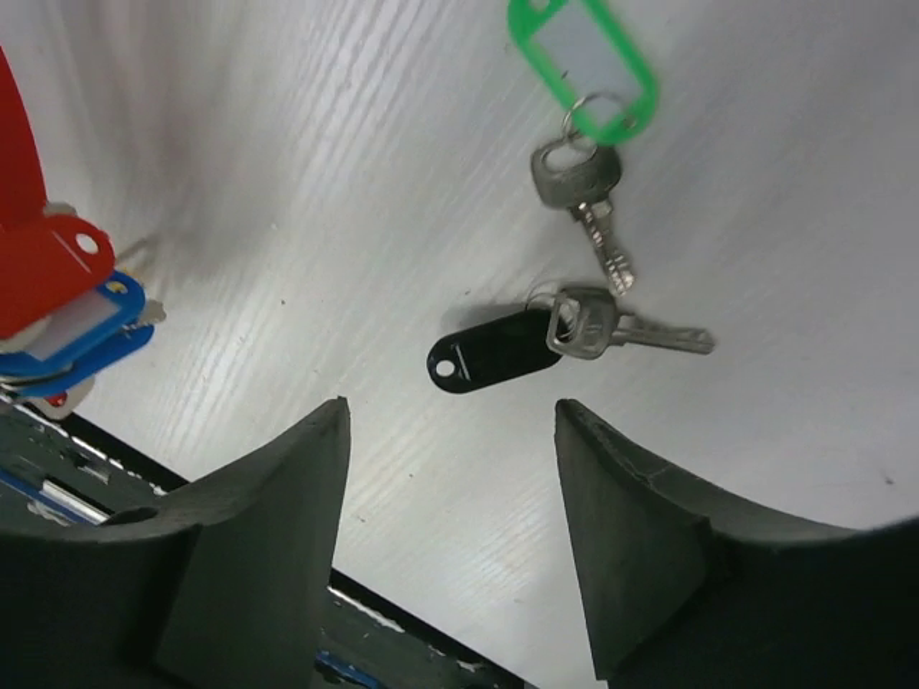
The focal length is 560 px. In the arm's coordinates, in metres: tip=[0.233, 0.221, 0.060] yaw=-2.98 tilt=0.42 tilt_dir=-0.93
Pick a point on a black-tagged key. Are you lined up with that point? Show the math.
Black-tagged key: pixel (496, 349)
Where the gripper would land: (478, 337)
Error right in the picture ≈ 0.006 m
Error up in the picture ≈ -0.004 m
Picture right, in the arm's axes = (cos(yaw), sin(yaw)) = (cos(-2.98), sin(-2.98)) = (-0.987, -0.161)
Picture up, in the arm's axes = (-sin(yaw), cos(yaw)) = (0.161, -0.987)
Move = error right · picture right + error up · picture up = 0.006 · (-0.987, -0.161) + (-0.004) · (0.161, -0.987) = (-0.007, 0.003) m
Goal = tip + move = (0.233, 0.221) + (-0.007, 0.003) = (0.226, 0.224) m
Length of the move = √((-0.007)² + 0.003²) = 0.008 m
Lined up (within 0.02 m)? 0.008 < 0.02, so yes
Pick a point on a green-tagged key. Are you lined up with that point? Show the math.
Green-tagged key: pixel (582, 65)
Where the gripper would land: (478, 337)
Error right in the picture ≈ 0.025 m
Error up in the picture ≈ 0.081 m
Picture right, in the arm's axes = (cos(yaw), sin(yaw)) = (cos(-2.98), sin(-2.98)) = (-0.987, -0.161)
Picture up, in the arm's axes = (-sin(yaw), cos(yaw)) = (0.161, -0.987)
Move = error right · picture right + error up · picture up = 0.025 · (-0.987, -0.161) + 0.081 · (0.161, -0.987) = (-0.012, -0.084) m
Goal = tip + move = (0.233, 0.221) + (-0.012, -0.084) = (0.221, 0.137) m
Length of the move = √((-0.012)² + (-0.084)²) = 0.085 m
Lined up (within 0.02 m)? 0.085 ≥ 0.02, so no
